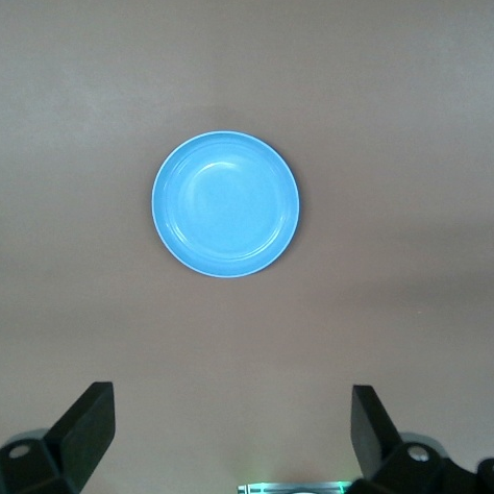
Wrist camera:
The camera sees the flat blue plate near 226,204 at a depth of 56.4 cm.
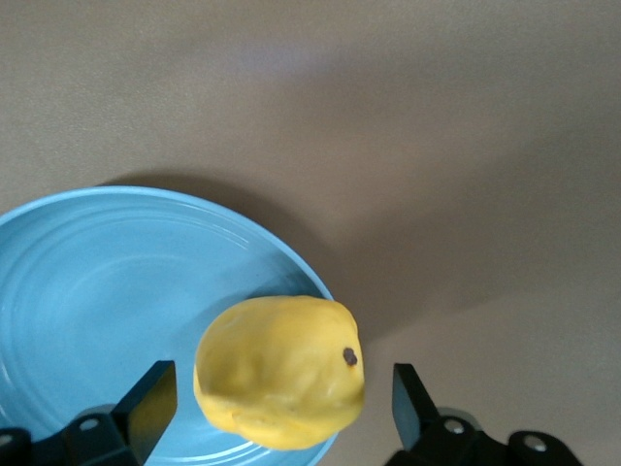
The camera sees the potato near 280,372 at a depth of 13.6 cm.
